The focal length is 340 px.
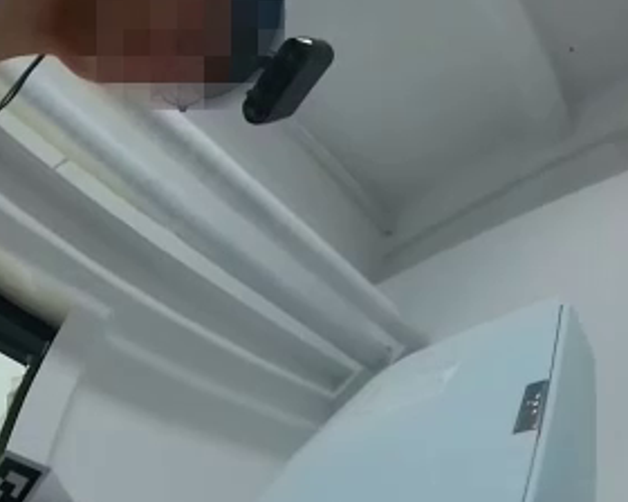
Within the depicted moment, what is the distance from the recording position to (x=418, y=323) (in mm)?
1378

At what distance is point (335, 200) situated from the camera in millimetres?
2380

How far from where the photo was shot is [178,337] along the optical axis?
50.71 inches

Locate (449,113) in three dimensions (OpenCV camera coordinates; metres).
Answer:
(0.770, -0.888, 2.032)

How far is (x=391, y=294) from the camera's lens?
5.505ft

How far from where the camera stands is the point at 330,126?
231.5 centimetres

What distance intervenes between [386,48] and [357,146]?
2.118 ft

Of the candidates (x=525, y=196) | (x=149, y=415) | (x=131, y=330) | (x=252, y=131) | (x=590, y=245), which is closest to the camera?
(x=590, y=245)

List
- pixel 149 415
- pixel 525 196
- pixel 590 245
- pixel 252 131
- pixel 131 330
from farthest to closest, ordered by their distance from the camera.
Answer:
1. pixel 252 131
2. pixel 525 196
3. pixel 131 330
4. pixel 149 415
5. pixel 590 245

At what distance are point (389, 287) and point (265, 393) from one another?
2.612ft

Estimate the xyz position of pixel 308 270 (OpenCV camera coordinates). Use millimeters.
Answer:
(-18, 59, 1124)

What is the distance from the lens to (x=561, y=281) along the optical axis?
93.4cm

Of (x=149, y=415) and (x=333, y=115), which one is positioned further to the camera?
(x=333, y=115)

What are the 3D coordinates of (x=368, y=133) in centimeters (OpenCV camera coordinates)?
(32.2, -76.8, 226.9)

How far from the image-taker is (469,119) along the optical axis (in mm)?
2016

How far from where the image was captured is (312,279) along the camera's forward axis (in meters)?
1.234

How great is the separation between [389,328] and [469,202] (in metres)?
1.088

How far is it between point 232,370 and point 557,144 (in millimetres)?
2023

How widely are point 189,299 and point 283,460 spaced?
0.738m

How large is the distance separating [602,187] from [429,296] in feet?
2.813

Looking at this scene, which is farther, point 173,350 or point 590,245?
point 173,350

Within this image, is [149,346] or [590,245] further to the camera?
[149,346]

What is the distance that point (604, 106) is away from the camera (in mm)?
1538
